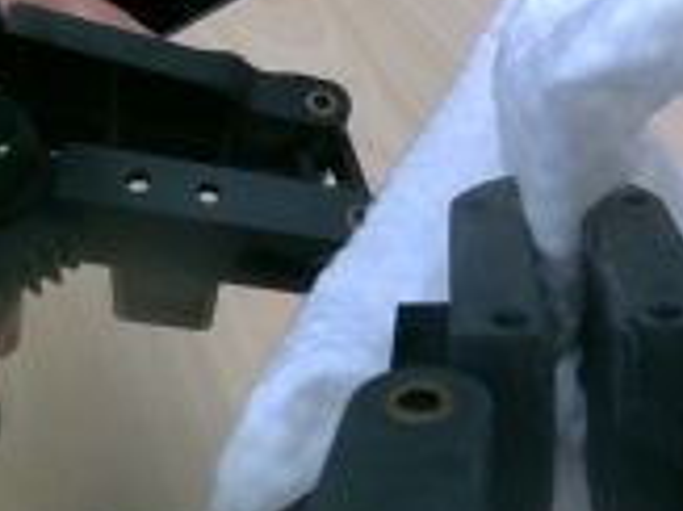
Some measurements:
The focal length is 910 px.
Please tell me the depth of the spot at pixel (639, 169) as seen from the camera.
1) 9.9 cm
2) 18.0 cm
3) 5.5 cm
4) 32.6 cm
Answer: 1
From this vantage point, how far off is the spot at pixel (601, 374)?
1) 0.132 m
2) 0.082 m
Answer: 2
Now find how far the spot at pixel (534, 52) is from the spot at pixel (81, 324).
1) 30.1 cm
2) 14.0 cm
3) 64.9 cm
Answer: 1
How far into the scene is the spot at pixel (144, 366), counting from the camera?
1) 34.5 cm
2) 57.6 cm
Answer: 1
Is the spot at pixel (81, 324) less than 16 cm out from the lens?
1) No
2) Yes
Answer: 1
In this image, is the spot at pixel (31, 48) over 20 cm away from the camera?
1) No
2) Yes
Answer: 1
